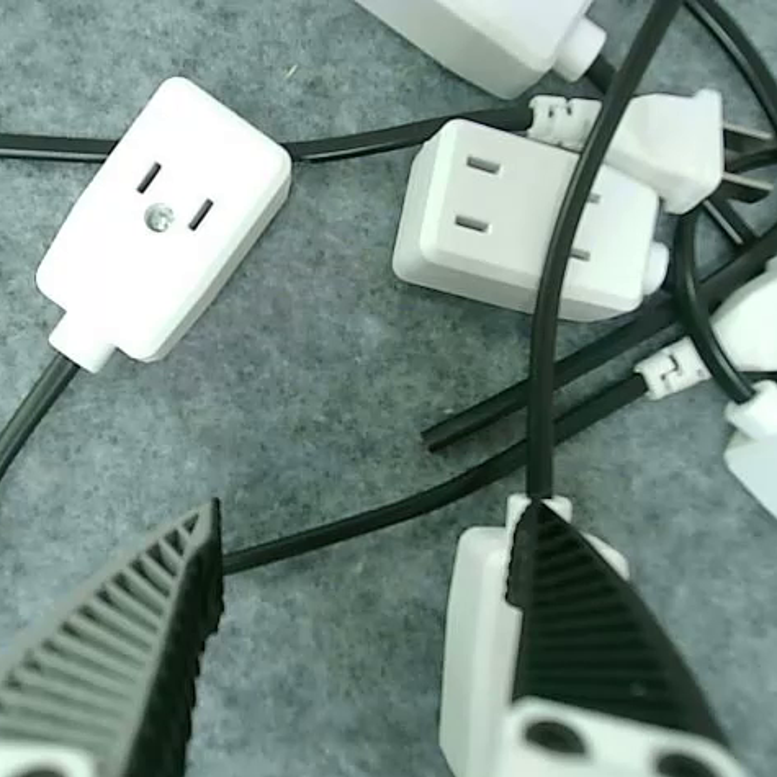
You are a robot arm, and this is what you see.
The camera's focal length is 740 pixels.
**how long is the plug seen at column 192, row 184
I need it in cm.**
It comes to about 4.7 cm.

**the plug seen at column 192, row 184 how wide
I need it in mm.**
26 mm

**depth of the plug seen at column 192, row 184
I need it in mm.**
Somewhere near 119 mm.

